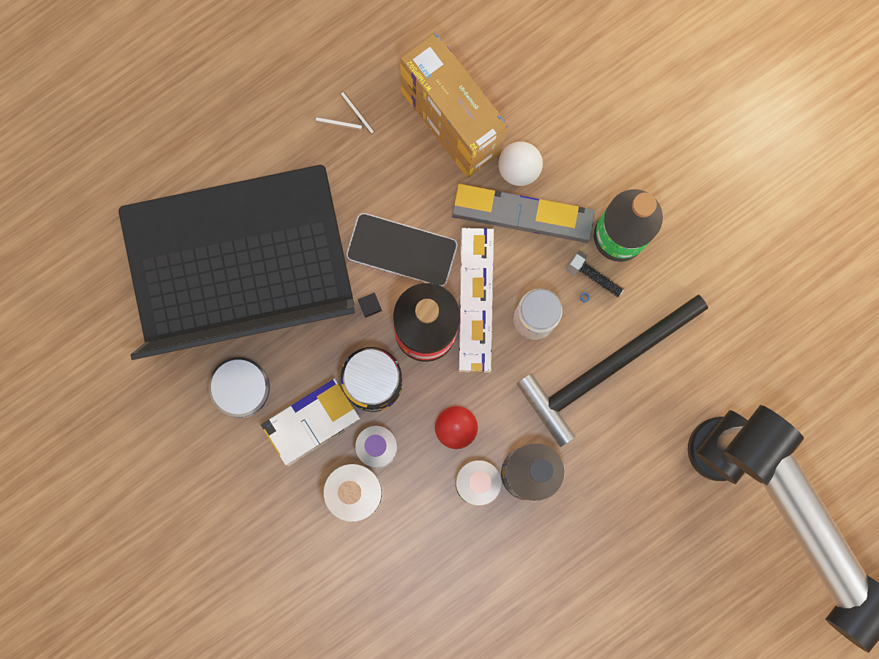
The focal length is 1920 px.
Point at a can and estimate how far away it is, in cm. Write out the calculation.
Position in the image: (239, 387)
Opposite edges: (209, 387), (269, 387)
Span in pixels = 269 - 209 = 60 px
Physical span ≈ 8.5 cm
Depth = focal length × physical span / span in pixels = 1920 × 8.5 / 60 = 272.0 cm
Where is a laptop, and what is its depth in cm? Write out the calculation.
Position in the image: (236, 261)
Opposite edges: (133, 281), (340, 238)
Span in pixels = √((340 - 133)² + (281 - 238)²) = 211 px
Physical span ≈ 30.3 cm
Depth = focal length × physical span / span in pixels = 1920 × 30.3 / 211 = 275.7 cm
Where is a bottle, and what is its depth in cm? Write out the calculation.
Position in the image: (532, 472)
Opposite edges: (532, 444), (532, 500)
Span in pixels = 500 - 444 = 56 px
Physical span ≈ 7.4 cm
Depth = focal length × physical span / span in pixels = 1920 × 7.4 / 56 = 253.7 cm
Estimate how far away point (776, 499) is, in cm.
242.2
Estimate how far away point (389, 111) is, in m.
2.792
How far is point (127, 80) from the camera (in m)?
2.790
